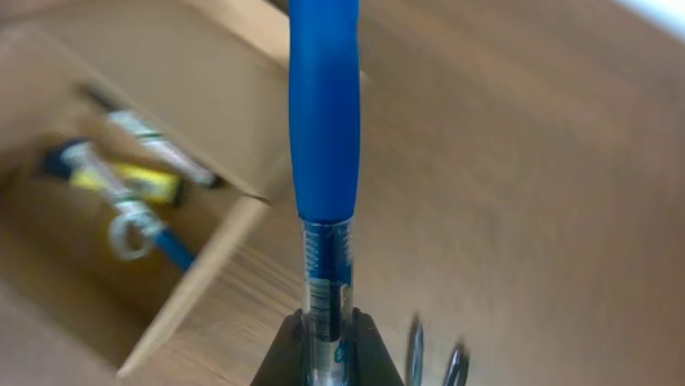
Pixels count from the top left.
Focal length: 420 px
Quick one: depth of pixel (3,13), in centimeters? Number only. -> 34.6
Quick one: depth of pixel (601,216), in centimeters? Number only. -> 38.9
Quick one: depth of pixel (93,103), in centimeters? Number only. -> 35.0
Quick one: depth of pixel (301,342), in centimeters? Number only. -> 8.1
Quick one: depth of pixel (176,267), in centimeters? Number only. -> 34.8
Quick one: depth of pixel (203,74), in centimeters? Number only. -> 31.2
